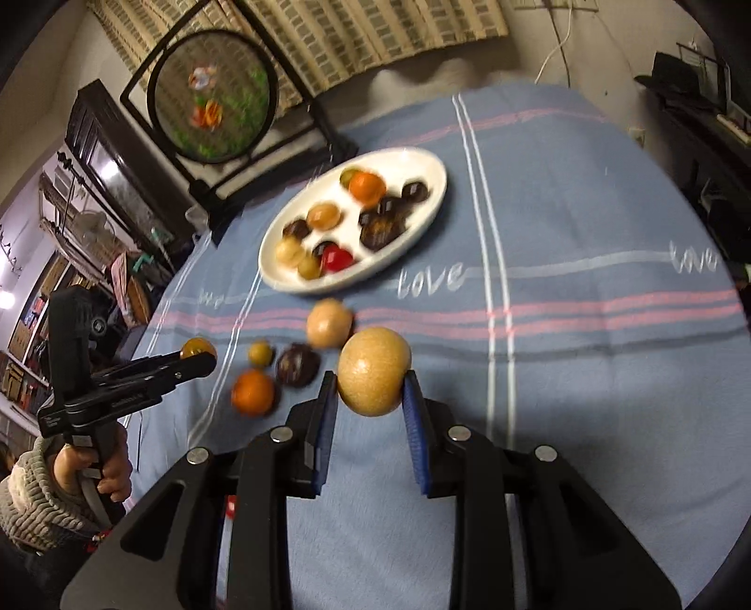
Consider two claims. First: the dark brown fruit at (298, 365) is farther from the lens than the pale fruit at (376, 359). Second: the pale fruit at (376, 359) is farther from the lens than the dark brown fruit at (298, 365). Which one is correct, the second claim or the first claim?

The first claim

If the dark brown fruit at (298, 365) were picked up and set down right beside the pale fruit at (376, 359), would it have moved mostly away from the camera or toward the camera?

Toward the camera

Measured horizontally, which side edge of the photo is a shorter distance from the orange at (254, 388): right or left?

Left

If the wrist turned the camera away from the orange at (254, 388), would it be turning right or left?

Right

